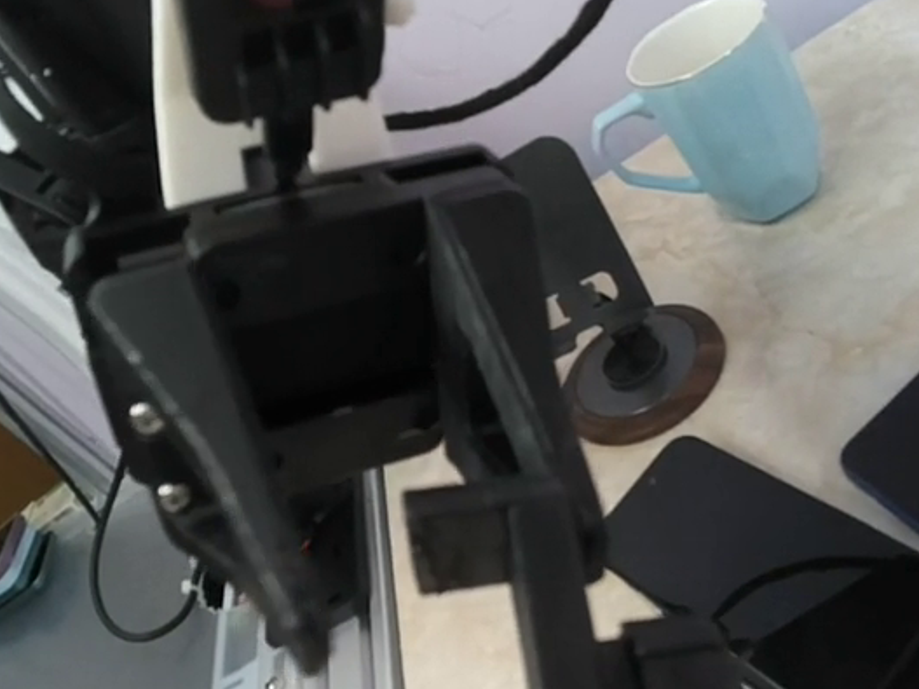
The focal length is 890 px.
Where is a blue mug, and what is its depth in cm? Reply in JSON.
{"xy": [726, 107], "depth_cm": 42.3}
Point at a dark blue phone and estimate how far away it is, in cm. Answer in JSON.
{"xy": [918, 438], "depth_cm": 32.6}
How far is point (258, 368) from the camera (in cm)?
19.0
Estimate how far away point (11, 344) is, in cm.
73.0
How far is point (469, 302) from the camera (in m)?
0.165
